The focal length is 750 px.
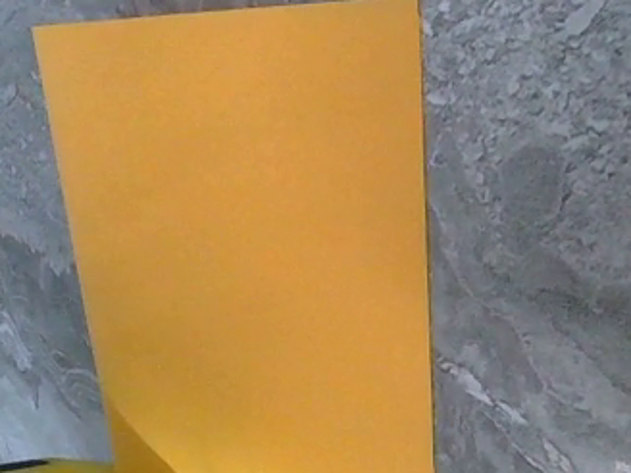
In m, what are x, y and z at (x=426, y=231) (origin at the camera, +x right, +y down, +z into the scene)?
(0.018, -0.001, 0.119)

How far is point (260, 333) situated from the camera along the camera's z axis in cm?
15.4

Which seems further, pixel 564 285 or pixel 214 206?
pixel 214 206

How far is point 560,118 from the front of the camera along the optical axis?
9.6 cm

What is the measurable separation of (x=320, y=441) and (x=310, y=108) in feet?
0.21

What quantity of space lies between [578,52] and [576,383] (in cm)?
4.6

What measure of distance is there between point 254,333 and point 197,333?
0.02 metres

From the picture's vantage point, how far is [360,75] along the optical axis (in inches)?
4.76

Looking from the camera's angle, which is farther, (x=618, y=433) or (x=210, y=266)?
(x=210, y=266)

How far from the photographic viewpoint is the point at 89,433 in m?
0.25

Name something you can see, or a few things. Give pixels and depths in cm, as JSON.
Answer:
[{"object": "paper", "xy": [256, 272], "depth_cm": 15.0}]

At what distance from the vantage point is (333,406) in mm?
144

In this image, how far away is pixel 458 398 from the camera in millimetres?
122

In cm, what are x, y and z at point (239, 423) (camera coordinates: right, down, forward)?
(-1.6, 4.1, 16.7)

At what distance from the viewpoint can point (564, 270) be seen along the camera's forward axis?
0.10 meters

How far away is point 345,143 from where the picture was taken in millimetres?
126

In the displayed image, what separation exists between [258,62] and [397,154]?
0.04 m

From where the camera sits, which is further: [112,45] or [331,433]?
[112,45]
